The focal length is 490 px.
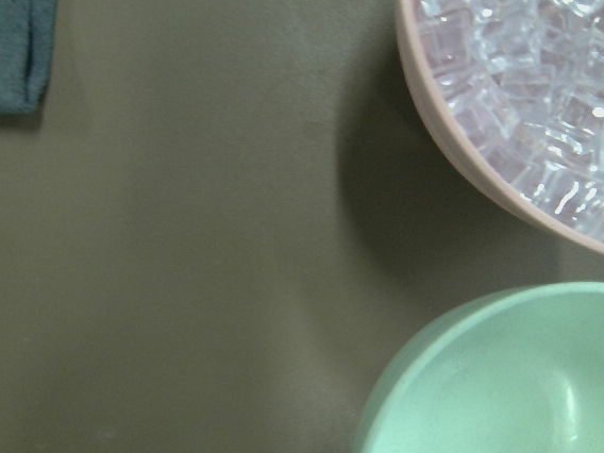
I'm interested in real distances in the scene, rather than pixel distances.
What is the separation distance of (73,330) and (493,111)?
221 mm

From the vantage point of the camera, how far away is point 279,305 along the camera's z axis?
25.1 centimetres

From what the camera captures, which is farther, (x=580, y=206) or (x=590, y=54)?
(x=590, y=54)

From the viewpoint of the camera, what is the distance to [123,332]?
24.9cm

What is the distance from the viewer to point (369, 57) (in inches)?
9.88

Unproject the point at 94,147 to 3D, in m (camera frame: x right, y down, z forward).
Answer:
(-0.104, -0.040, 0.248)

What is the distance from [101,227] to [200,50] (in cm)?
10.2

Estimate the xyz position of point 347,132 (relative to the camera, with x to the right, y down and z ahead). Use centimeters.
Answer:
(2.3, -4.8, 25.1)

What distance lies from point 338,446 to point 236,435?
0.05m

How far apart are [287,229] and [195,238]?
0.05m

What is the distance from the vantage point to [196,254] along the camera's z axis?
25.0 cm

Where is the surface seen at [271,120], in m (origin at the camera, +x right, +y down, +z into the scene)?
(-0.015, -0.054, 0.250)

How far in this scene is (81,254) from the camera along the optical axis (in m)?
0.25

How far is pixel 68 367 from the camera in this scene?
248 mm

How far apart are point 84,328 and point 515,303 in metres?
0.20

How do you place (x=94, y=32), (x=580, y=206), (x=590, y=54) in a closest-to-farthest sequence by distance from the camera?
1. (x=580, y=206)
2. (x=590, y=54)
3. (x=94, y=32)

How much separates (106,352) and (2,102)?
0.431ft

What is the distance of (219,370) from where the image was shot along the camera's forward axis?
25.0cm

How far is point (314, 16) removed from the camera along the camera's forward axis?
0.25 meters

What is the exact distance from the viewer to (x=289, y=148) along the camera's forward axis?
250 millimetres

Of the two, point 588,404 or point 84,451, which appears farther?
point 84,451

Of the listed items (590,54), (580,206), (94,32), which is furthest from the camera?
(94,32)

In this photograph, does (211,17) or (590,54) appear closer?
(590,54)
